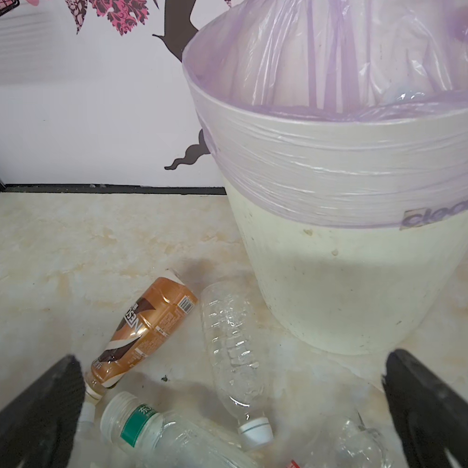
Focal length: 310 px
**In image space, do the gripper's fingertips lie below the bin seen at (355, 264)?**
Yep.

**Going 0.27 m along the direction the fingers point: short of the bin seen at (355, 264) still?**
Nope

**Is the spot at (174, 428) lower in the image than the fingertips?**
Yep.

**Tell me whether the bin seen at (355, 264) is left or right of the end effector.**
Confirmed: right.

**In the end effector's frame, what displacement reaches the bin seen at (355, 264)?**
It's 0.088 m to the right, 0.054 m down and 0.111 m forward in the gripper's frame.

